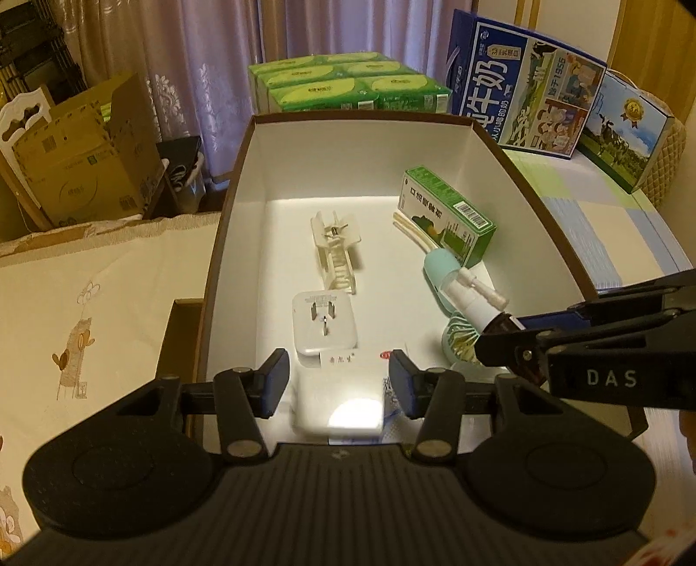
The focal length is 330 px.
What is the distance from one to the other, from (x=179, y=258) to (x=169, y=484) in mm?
726

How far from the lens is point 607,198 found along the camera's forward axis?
1.433 ft

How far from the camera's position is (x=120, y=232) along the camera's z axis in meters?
0.740

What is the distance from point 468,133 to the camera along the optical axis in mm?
321

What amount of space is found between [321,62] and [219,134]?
1.143 metres

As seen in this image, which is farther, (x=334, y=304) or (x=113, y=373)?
(x=113, y=373)

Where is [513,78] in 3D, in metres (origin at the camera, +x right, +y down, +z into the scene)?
(0.269, -0.308, 0.384)

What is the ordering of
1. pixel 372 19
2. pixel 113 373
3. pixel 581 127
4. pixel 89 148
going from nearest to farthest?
pixel 581 127 < pixel 113 373 < pixel 89 148 < pixel 372 19

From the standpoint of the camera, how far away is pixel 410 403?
4.19 inches

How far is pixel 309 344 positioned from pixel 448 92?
1.368 feet

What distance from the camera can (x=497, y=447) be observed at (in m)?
0.056

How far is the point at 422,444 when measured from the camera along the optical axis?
0.062 meters

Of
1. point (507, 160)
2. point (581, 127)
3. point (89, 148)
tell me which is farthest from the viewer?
point (89, 148)

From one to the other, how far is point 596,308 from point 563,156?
0.529m

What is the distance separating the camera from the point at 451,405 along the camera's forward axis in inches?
3.06

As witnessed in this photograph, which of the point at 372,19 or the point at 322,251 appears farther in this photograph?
the point at 372,19

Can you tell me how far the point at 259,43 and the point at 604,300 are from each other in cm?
141.7

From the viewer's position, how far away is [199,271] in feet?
2.163

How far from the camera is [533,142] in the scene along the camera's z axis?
1.571 feet

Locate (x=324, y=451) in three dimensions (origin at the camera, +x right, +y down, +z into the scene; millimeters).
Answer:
(-3, 36, 60)

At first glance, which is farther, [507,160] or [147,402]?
[507,160]

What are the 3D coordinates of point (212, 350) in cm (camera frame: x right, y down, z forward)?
(-6.7, 3.9, 15.8)

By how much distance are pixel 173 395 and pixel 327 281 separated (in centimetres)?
22.4
